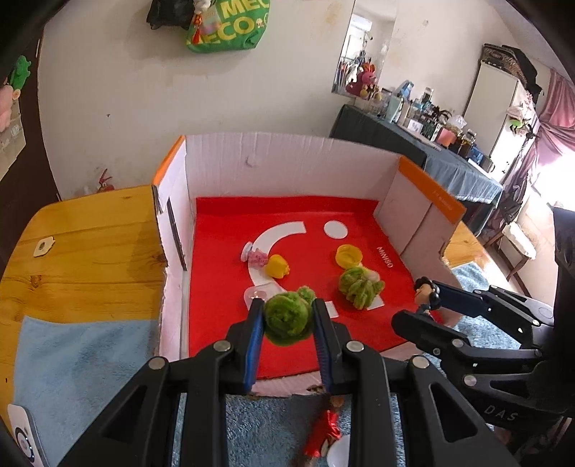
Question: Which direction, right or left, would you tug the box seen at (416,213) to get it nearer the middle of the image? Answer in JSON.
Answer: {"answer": "left"}

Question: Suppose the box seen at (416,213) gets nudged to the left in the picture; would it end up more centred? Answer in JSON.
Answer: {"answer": "yes"}

